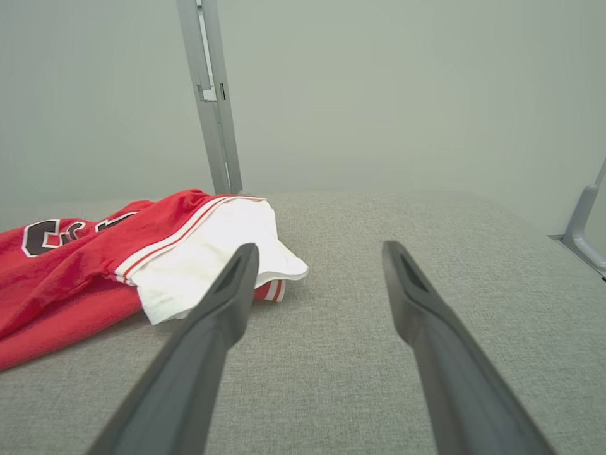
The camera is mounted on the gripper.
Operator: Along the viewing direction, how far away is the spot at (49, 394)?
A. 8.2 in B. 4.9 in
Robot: A. 8.2 in
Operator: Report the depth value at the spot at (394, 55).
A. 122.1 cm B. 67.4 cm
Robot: B. 67.4 cm
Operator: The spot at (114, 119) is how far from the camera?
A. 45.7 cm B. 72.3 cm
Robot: B. 72.3 cm
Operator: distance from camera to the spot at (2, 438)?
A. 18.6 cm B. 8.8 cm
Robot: A. 18.6 cm
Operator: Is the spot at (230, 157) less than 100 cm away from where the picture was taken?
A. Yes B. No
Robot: A. Yes
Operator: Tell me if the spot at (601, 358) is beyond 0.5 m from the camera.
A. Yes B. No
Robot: B. No
